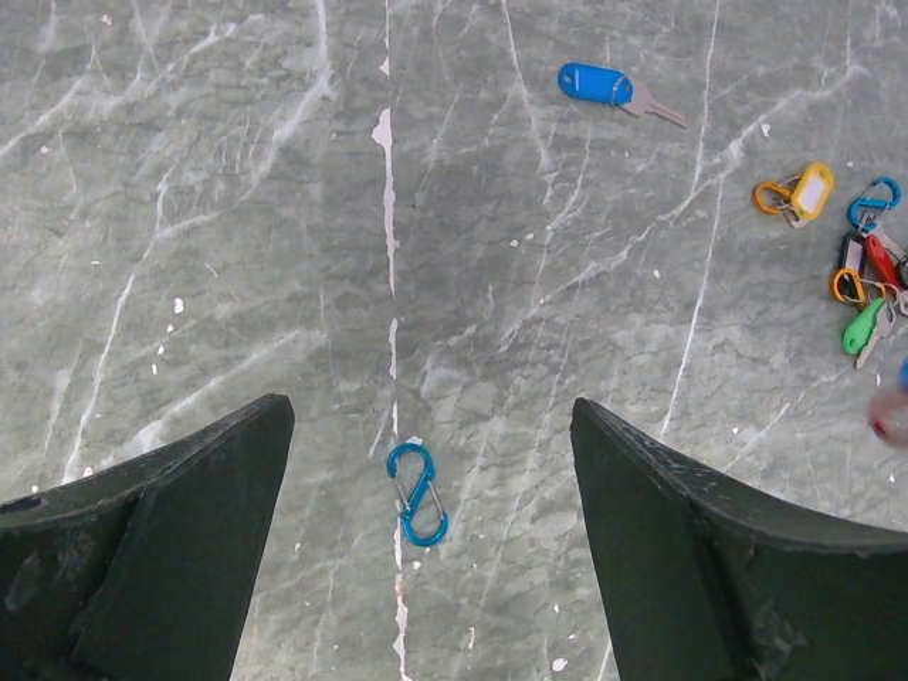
Would pushing the green-tagged key @ (859, 332) toward the gripper mean moving it rightward in the camera's view?
[A] yes
[B] no
Answer:
[B]
Would rotating the camera to the right push the green-tagged key @ (859, 332) further from the centre of view?
[A] no
[B] yes
Answer:
[A]
